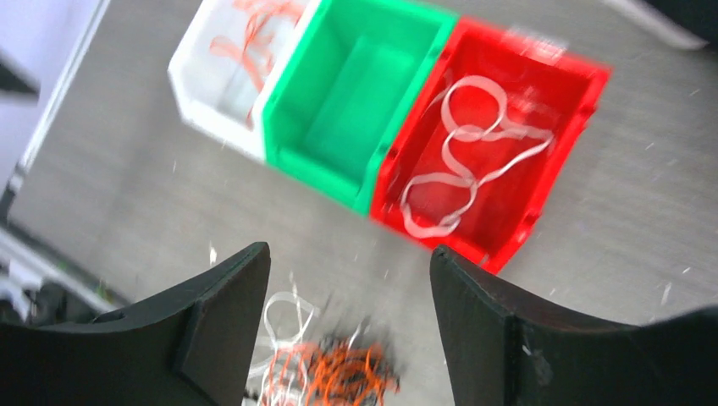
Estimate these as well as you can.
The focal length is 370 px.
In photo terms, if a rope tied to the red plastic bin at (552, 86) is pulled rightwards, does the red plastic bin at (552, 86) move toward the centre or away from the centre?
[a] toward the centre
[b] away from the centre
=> b
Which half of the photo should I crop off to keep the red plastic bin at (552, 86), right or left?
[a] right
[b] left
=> b
